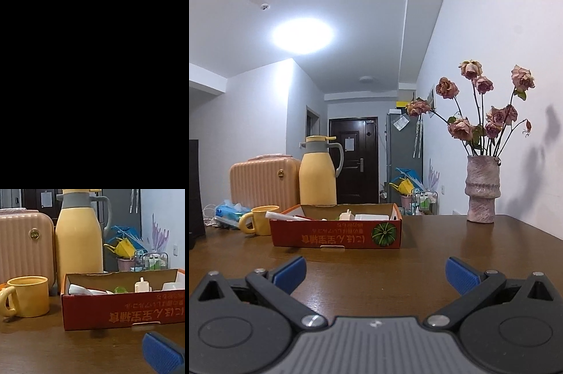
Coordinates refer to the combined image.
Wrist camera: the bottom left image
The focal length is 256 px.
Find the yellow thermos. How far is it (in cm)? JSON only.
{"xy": [79, 234], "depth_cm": 70.2}
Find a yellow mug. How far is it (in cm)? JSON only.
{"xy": [28, 296], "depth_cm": 55.5}
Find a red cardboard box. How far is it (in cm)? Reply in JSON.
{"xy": [139, 313], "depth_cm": 46.8}
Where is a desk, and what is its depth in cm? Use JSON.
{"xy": [50, 350], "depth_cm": 40.3}
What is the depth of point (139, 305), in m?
0.464
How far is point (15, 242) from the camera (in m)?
0.703
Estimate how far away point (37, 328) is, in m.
0.500
